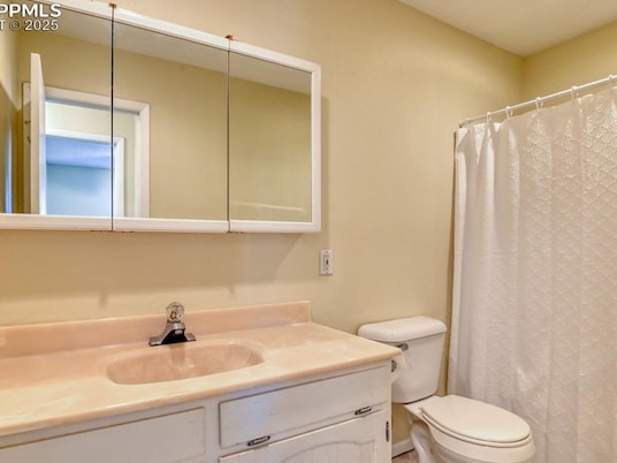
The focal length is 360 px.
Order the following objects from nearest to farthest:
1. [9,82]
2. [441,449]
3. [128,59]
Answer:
1. [9,82]
2. [128,59]
3. [441,449]

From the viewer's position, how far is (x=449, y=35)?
223cm

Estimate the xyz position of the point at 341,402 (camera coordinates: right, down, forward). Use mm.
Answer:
(95, 512, 1082)

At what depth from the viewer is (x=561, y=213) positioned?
178 centimetres

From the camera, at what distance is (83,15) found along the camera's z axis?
1.14m

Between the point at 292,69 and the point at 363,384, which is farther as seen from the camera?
the point at 292,69

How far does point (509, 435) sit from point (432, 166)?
4.46ft

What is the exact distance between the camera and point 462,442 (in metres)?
1.43

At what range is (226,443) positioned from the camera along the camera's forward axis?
881 millimetres

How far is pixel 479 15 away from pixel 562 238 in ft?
4.38

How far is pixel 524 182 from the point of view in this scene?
6.29 ft

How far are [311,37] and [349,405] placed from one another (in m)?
1.54

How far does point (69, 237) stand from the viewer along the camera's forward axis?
1.15 metres

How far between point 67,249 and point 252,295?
0.69 meters

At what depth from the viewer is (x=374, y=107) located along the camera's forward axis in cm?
189

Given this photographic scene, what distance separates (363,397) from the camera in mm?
1133

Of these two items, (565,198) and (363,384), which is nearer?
(363,384)

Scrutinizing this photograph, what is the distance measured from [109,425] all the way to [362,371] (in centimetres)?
71

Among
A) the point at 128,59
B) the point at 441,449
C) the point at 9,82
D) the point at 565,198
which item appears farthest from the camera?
the point at 565,198

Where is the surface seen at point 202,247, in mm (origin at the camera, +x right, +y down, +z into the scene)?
(-420, 61, 1391)

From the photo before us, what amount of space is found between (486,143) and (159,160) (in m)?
1.72

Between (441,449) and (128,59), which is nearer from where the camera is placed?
(128,59)

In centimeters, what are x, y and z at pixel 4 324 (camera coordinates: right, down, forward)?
(-93, 28, 104)
